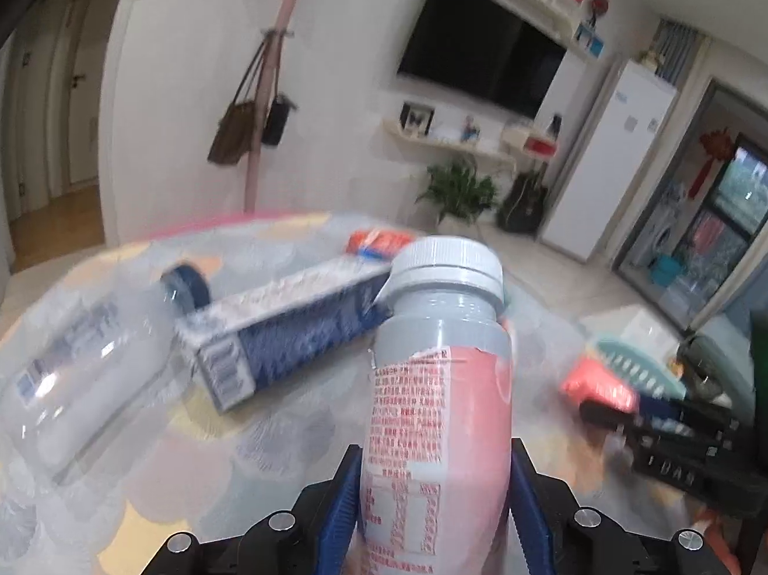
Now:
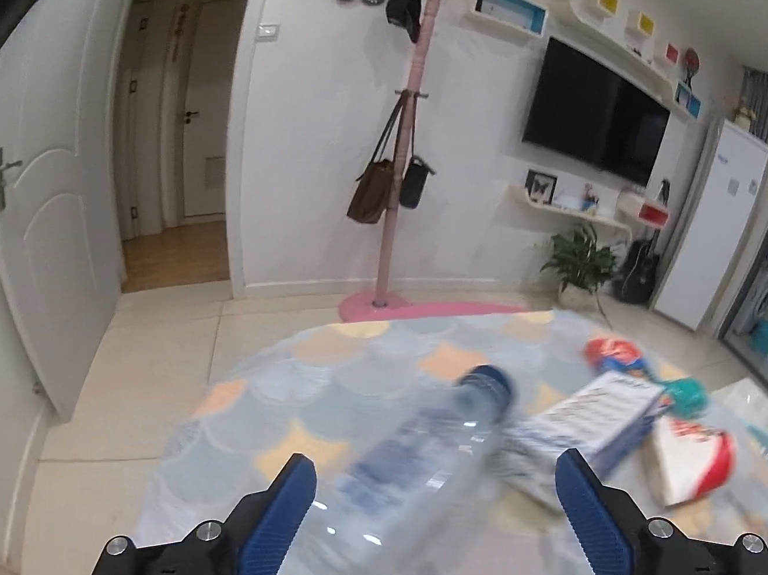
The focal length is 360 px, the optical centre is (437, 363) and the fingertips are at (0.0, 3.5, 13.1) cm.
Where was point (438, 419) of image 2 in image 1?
[101, 315]
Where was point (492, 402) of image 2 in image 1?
[170, 295]
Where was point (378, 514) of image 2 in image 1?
[31, 403]
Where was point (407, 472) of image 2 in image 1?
[64, 364]
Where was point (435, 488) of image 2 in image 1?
[90, 380]
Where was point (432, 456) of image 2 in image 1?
[86, 348]
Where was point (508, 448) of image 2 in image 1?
[172, 338]
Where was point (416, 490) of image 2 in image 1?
[68, 381]
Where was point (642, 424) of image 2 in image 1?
[359, 311]
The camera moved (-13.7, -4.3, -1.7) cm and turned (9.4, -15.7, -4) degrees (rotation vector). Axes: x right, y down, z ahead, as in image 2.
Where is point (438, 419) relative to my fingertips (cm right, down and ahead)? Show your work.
Same point in image 1: (101, 315)
Lens distortion: too large to triangulate
Depth ≈ 19.2 cm
Right of the camera = (x − centre x) × depth ÷ focal length = (438 − 437) × 19.2 ÷ 360 = 0.1 cm
Down from the camera = (y − centre y) × depth ÷ focal length = (419 − 363) × 19.2 ÷ 360 = 3.0 cm
Offset = (right, down, depth) − fingertips = (0.1, 3.0, 19.2) − (0.0, 3.5, 13.1) = (0.1, -0.5, 6.1) cm
Is that point where the fingertips would close? no
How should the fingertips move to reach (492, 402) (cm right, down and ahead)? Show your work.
Same point in image 1: (170, 295)
Lens distortion: too large to triangulate
Depth ≈ 21.3 cm
Right of the camera = (x − centre x) × depth ÷ focal length = (492 − 437) × 21.3 ÷ 360 = 3.3 cm
Down from the camera = (y − centre y) × depth ÷ focal length = (402 − 363) × 21.3 ÷ 360 = 2.3 cm
Offset = (right, down, depth) − fingertips = (3.3, 2.3, 21.3) − (0.0, 3.5, 13.1) = (3.3, -1.2, 8.2) cm
Is that point where the fingertips would close? no
